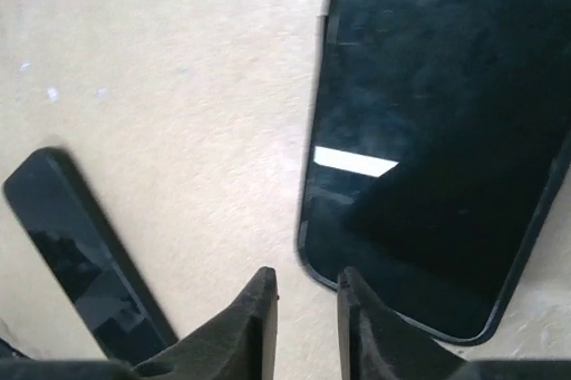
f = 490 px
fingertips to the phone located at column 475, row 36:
8.2 cm
